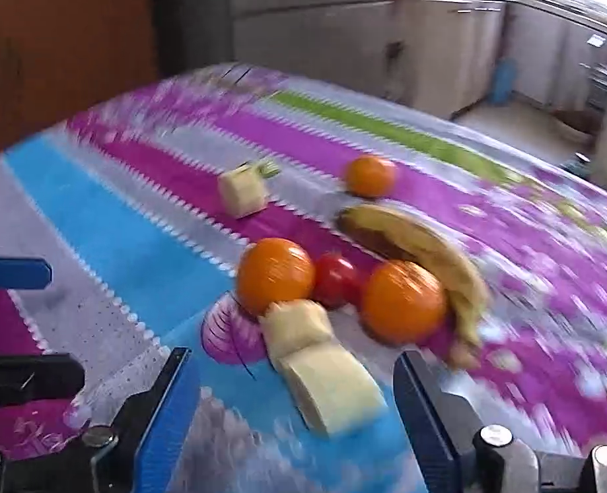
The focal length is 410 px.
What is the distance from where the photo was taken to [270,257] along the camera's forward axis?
205 mm

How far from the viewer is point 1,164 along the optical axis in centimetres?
37.6

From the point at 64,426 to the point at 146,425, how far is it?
129 mm

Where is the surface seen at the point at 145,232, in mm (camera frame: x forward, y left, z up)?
(276, 113, 10)

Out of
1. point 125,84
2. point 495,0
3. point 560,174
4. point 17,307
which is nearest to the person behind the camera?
point 17,307

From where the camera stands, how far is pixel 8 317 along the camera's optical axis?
8.30 inches

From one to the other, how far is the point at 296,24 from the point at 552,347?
3.034 feet

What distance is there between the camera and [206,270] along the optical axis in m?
0.25

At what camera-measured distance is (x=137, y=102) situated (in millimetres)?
485

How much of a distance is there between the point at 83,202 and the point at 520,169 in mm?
407

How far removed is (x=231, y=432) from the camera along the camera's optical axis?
16.8 cm

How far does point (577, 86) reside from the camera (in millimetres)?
2059

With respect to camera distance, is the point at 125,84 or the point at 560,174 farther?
the point at 125,84

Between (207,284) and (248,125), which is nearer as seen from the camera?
(207,284)

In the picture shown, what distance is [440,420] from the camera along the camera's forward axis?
0.270 ft

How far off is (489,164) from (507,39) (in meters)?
2.67

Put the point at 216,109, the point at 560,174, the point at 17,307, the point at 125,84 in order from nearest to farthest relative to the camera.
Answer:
the point at 17,307 → the point at 560,174 → the point at 216,109 → the point at 125,84

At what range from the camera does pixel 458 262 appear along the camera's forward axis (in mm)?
216

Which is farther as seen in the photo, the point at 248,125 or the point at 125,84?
the point at 125,84

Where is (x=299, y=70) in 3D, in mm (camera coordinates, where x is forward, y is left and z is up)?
(972, 9, 451)

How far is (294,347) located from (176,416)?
0.09 metres

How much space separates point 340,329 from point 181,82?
1.579 ft

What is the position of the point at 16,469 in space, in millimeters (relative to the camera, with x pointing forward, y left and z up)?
(61, 62, -48)
